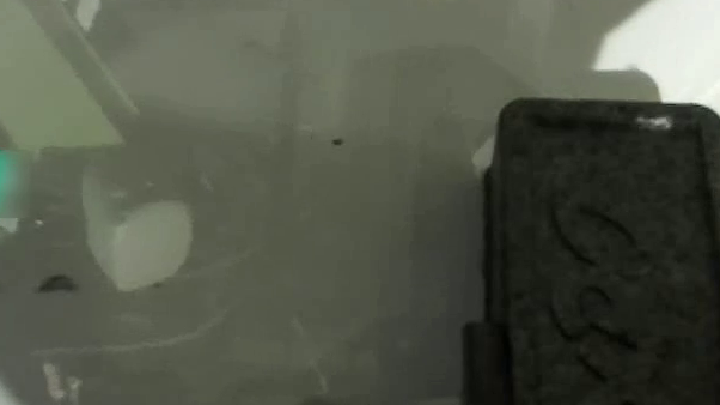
the spot at pixel (543, 121) distance from the spot at pixel (449, 309) (centimeters): 4.3
the spot at pixel (342, 381) camera depth (centimeters): 17.7
distance from camera to the spot at pixel (611, 61) (centimeters): 22.0
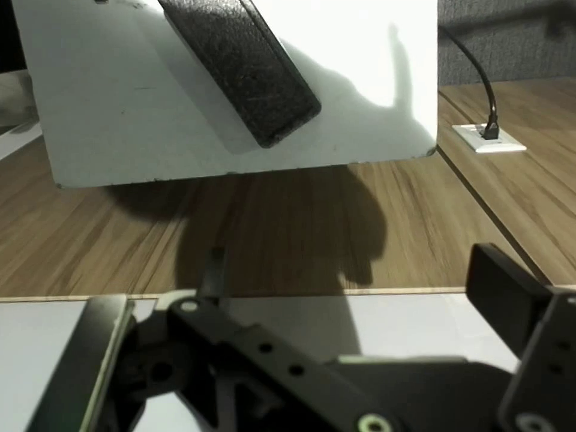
the spot at pixel (356, 124) distance from the spot at pixel (357, 183) (centimeters): 39.8
the spot at pixel (519, 17) camera depth (centimeters): 114.8
distance from camera to the spot at pixel (356, 124) (centimeters): 32.3
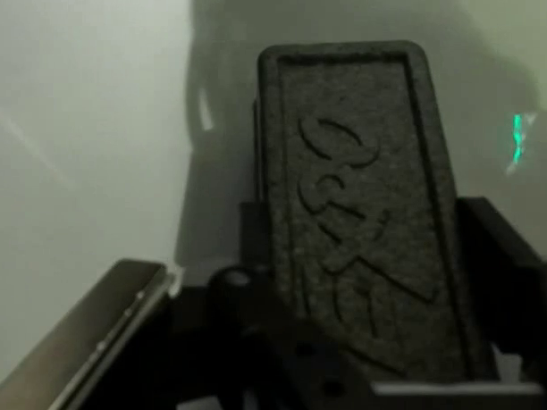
the spot at pixel (299, 111) distance from the spot at pixel (29, 394) (centimeters): 10.4
the spot at pixel (197, 324) camera depth (centimeters): 11.8
distance from camera to the spot at pixel (220, 247) (centimeters): 22.2
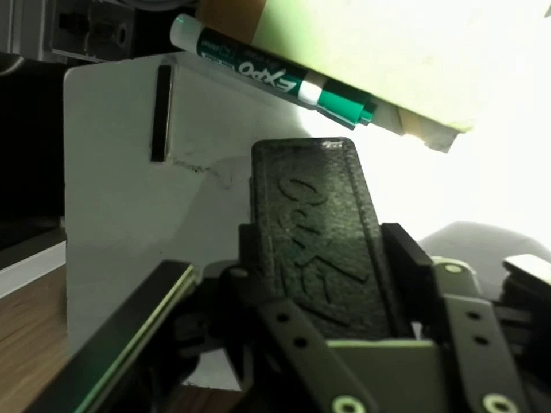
the spot at pixel (450, 36) distance from the spot at pixel (112, 390) (centimeters): 17.1
the spot at pixel (450, 36) camera depth (centimeters): 17.2
distance from camera to the spot at pixel (520, 144) (centimeters): 20.6
